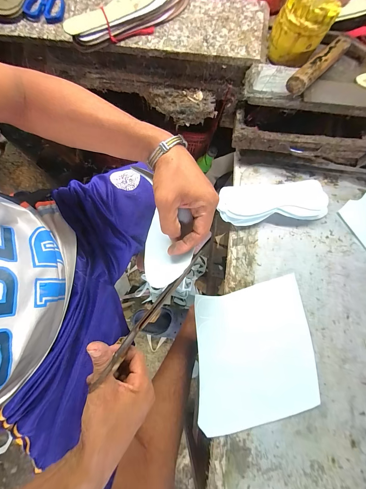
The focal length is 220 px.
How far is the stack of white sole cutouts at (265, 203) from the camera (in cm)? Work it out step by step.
Opposite edges: (216, 208), (328, 198)
True span ~ 26.7 cm
Span in pixels = sqrt((328 - 216)**2 + (208 - 198)**2) = 112 px
Distance = focal length * true span / span in pixels = 220 * 26.7 / 112 = 52.4 cm
